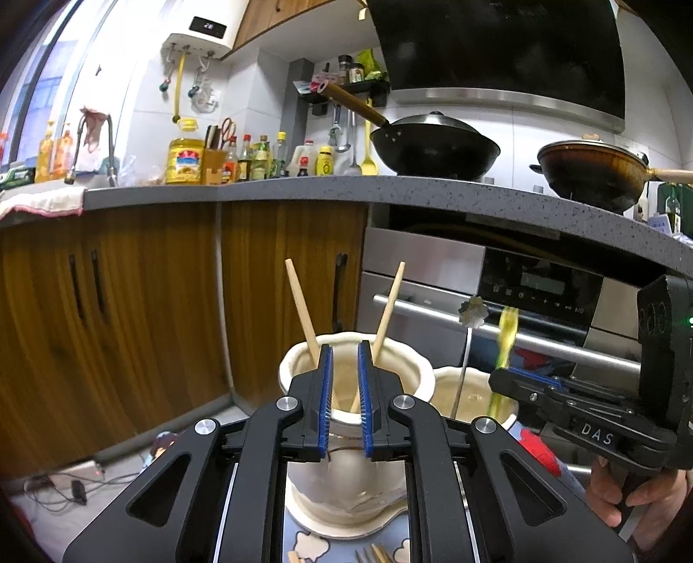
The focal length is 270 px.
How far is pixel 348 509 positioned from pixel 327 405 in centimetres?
9.8

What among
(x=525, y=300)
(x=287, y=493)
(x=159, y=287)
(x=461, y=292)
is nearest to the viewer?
(x=287, y=493)

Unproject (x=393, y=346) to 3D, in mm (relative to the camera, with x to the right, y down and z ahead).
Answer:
(29, 38, 163)

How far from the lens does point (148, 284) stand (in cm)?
53.8

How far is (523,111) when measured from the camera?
616 mm

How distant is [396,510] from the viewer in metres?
0.152

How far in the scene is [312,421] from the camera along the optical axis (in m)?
0.074

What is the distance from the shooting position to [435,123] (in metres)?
0.466

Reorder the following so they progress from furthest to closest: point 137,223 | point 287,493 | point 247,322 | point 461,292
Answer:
point 247,322, point 137,223, point 461,292, point 287,493

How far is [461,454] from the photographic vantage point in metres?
0.061

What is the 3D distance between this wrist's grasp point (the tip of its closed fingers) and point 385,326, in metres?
0.039

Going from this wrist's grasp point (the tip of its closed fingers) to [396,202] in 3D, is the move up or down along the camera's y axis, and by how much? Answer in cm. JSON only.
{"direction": "up", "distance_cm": 15.6}

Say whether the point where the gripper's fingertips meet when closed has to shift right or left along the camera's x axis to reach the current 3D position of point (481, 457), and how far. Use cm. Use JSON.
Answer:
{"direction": "right", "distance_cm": 3.5}

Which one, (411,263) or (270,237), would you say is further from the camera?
(270,237)

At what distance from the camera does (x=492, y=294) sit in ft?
1.125

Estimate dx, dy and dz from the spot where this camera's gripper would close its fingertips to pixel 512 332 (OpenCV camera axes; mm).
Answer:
(124, 0, 40)

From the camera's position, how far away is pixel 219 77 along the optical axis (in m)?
0.911

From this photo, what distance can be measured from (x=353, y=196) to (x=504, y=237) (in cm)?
27.4

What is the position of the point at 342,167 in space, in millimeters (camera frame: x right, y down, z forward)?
(-20, -501, 1053)

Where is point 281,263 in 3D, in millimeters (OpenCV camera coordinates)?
(-143, -49, 568)

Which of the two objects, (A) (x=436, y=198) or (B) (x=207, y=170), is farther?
(B) (x=207, y=170)

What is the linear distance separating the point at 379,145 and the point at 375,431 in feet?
2.207

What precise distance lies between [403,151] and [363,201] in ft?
0.876

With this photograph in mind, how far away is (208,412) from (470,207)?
95.2 cm

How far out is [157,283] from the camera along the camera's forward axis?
56.2 centimetres

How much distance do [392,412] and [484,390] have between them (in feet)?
0.508

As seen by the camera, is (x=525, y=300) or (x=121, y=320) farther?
(x=121, y=320)
